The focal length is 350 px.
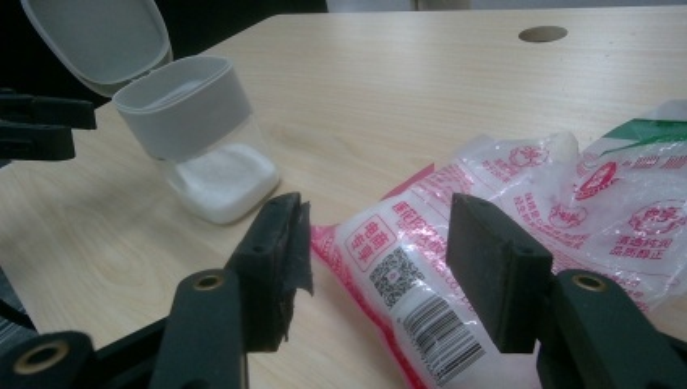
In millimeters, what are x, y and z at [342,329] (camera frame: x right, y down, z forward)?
(0, 73, 189)

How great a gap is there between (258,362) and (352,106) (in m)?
0.26

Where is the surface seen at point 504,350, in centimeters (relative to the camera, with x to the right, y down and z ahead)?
(3.4, 3.3, 7.4)

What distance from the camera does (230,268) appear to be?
7.1cm

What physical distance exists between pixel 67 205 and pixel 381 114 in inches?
12.79

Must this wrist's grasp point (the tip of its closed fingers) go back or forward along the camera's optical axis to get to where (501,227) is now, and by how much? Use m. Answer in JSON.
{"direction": "back", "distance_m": 0.033}

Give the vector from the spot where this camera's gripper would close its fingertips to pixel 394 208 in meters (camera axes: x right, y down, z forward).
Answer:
(0.018, 0.001, 0.070)

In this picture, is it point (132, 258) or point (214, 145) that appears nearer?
point (214, 145)

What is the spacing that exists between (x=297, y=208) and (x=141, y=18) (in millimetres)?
246

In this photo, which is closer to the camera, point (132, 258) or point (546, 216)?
point (546, 216)

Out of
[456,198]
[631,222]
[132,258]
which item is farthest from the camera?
[132,258]

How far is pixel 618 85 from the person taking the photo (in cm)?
29.7

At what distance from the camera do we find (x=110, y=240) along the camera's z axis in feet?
0.96

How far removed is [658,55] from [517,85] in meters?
0.12

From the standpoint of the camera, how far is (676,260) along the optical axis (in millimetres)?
123

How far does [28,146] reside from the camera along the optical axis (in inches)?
8.93

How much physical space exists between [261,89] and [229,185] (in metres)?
0.23

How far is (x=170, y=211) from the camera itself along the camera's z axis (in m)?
0.30

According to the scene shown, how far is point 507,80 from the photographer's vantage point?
1.115ft

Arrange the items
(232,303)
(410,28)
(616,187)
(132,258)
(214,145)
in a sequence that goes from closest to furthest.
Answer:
(232,303)
(616,187)
(214,145)
(132,258)
(410,28)

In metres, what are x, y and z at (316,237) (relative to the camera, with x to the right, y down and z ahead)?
(-0.016, 0.026, 0.210)

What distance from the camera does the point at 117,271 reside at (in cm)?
26.2

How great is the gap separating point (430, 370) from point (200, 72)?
0.810ft

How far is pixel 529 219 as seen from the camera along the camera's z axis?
0.17 meters

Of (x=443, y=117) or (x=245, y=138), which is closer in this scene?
(x=245, y=138)

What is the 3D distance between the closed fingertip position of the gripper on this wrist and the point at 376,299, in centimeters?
6.3

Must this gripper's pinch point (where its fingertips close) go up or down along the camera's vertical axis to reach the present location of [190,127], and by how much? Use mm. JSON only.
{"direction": "up", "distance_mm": 48}
